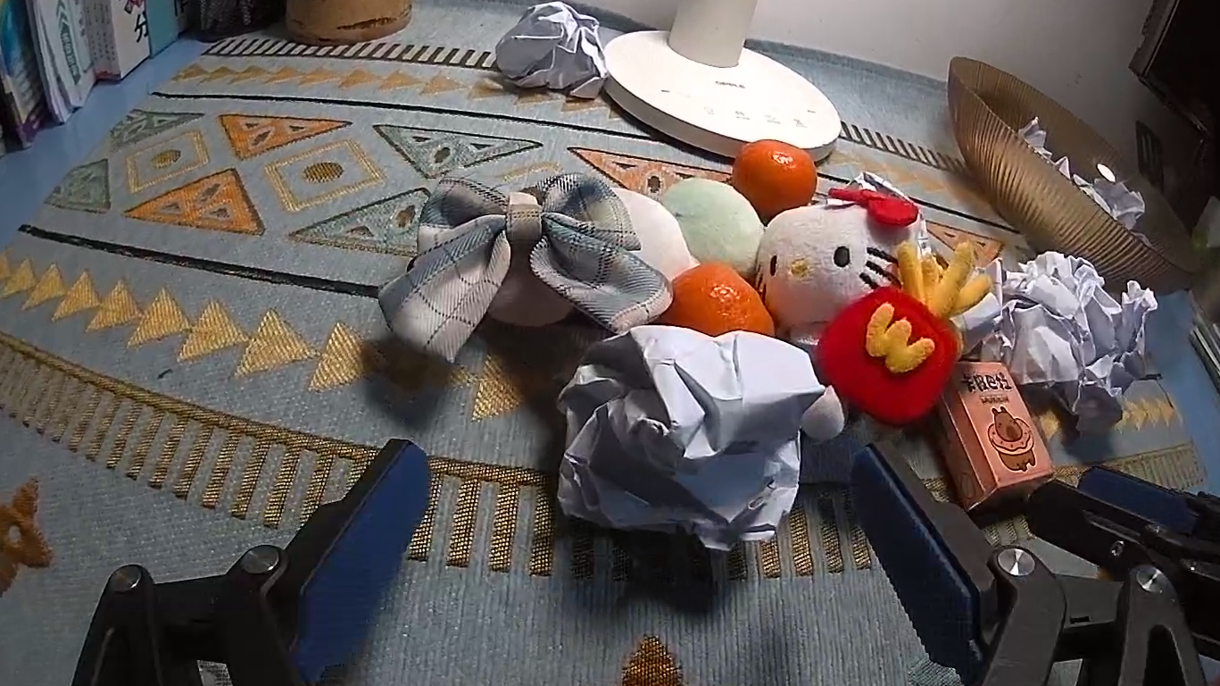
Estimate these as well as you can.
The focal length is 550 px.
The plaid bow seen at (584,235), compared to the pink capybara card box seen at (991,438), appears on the left side in the image.
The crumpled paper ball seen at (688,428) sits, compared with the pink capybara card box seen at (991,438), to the left in the photo.
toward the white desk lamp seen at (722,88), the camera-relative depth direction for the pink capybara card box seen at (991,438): farther
